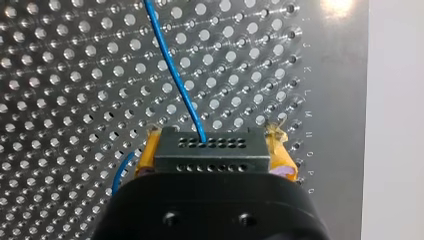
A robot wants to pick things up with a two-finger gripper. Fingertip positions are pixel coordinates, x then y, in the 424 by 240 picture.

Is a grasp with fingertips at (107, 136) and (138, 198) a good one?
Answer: No

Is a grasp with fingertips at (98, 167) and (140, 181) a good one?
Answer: Yes

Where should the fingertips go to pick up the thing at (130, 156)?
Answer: [[105, 194], [143, 141]]

